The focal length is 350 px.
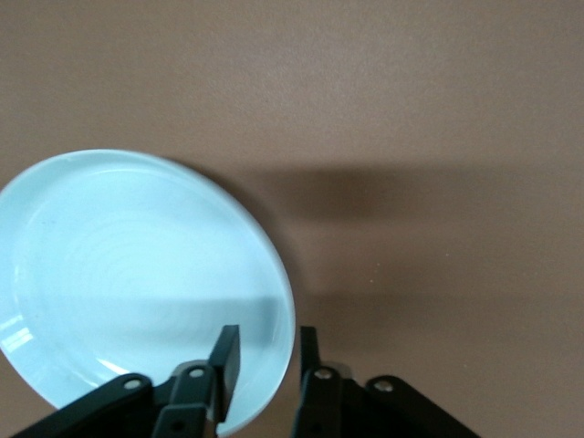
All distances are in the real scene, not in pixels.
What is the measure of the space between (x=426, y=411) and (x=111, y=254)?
0.554 feet

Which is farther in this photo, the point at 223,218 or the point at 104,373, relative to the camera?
the point at 104,373

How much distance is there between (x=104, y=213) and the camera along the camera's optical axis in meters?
0.185

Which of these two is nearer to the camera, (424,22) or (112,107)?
(424,22)

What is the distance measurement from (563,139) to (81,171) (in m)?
0.238

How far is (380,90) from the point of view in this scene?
0.565ft

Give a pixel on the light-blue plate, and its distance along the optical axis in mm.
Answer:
[136,265], 191 mm

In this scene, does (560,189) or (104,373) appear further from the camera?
(104,373)

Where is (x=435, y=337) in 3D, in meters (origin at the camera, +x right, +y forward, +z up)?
(0.079, 0.197, -0.066)

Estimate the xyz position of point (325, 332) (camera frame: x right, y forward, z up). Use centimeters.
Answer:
(1.8, 20.4, -6.5)

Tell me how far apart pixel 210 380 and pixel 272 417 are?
0.128m

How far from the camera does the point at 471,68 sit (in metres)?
0.165

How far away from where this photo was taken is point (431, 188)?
0.590ft

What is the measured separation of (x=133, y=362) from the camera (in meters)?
0.203

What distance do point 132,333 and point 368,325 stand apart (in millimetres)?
134

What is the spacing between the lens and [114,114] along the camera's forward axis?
18.9 cm

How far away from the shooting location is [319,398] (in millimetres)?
104

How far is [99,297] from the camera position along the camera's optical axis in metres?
0.198
